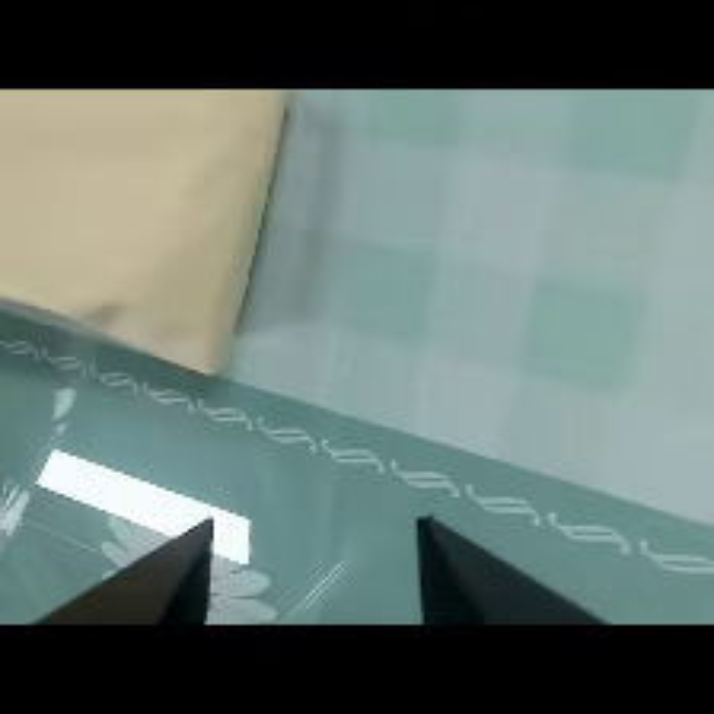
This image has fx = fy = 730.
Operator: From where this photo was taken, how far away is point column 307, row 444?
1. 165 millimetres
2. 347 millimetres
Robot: 2. 347 millimetres
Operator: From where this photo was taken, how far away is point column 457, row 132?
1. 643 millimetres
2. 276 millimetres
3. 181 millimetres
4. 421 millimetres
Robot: 2. 276 millimetres
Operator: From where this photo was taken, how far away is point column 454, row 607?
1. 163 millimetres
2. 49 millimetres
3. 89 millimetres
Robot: 1. 163 millimetres
